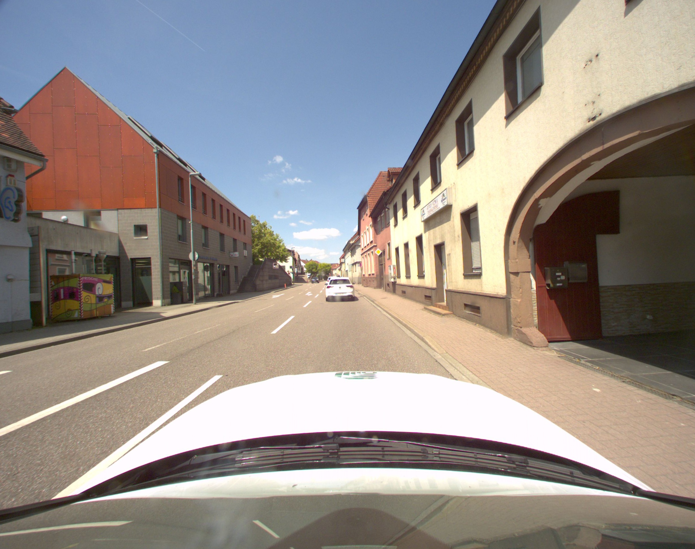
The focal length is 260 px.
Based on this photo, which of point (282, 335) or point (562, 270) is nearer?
point (562, 270)

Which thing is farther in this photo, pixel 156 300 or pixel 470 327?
pixel 156 300

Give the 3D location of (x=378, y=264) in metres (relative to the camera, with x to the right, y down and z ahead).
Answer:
(2.45, -0.82, 24.27)

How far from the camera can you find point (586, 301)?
17.0 feet

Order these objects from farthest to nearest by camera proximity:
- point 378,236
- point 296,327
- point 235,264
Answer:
point 235,264
point 378,236
point 296,327

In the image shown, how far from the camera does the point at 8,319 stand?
8.24m

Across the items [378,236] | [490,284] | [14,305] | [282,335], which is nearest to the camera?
[490,284]

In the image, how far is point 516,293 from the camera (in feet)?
17.2

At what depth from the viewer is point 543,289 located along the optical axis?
16.9 feet

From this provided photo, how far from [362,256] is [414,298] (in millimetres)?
21464

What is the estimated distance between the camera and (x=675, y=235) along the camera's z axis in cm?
540

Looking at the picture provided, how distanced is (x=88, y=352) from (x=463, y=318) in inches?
375

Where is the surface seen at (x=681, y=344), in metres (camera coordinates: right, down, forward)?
(5.71, 1.23, 4.50)

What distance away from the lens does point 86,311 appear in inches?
423

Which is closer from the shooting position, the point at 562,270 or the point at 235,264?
the point at 562,270

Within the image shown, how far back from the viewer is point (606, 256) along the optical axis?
5.38 m

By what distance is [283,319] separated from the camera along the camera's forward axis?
9246mm

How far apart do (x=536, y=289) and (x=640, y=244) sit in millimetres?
2530

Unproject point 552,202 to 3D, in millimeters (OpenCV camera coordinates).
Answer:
(3730, -1296, 4848)

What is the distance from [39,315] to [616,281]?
17191 millimetres

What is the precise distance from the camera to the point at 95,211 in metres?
15.7

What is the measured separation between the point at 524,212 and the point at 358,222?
93.6ft

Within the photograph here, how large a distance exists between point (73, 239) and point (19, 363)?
10.4 meters
